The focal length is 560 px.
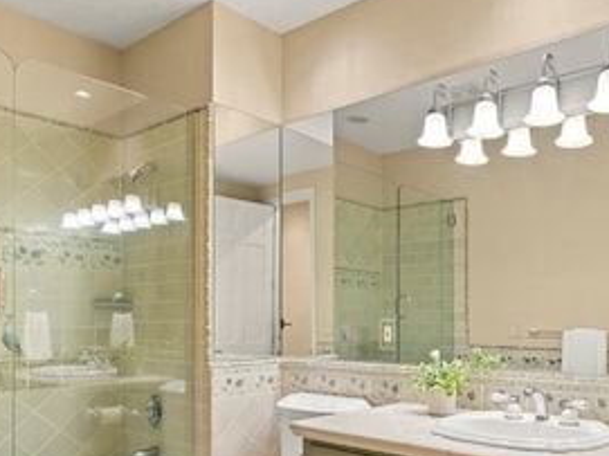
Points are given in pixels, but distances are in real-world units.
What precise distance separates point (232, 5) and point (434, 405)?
7.16 ft

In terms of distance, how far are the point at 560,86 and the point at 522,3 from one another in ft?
1.22

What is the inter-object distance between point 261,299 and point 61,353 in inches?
38.1

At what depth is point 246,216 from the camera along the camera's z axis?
3.11m

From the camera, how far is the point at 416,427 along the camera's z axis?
1736mm

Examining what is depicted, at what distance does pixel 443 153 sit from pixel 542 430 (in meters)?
1.25

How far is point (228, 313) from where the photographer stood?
9.76 ft

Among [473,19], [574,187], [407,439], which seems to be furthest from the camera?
[473,19]

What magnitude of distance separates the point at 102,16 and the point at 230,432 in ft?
7.12

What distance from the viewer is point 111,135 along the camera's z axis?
3.26 m

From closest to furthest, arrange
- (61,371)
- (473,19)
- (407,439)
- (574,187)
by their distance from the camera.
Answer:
(407,439) < (574,187) < (473,19) < (61,371)

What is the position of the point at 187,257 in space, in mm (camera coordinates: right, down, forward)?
(-539, 178, 3057)

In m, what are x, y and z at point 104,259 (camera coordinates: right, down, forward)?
(-0.96, 0.20, 3.20)

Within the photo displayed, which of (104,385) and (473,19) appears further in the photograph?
(104,385)

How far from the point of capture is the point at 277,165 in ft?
10.4

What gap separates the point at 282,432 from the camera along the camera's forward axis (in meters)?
2.72

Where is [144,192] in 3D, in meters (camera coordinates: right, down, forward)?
(-0.76, -0.15, 3.25)

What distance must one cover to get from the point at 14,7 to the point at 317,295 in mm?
1988

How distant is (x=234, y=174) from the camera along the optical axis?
309 cm

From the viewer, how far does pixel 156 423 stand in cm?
301

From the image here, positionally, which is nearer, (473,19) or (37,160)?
(473,19)

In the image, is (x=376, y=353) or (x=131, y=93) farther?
(x=131, y=93)

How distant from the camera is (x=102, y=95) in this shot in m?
3.25
